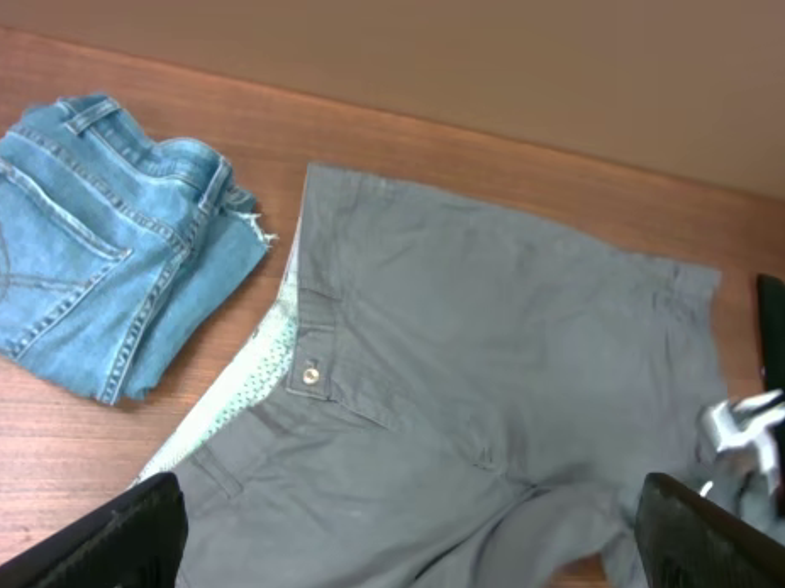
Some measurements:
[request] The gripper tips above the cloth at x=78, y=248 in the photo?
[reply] no
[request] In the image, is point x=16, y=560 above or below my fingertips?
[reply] below
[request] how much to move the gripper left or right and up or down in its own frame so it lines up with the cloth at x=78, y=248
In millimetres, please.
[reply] left: 270, then down: 79
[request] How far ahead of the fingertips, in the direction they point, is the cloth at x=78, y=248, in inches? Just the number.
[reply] 13.5
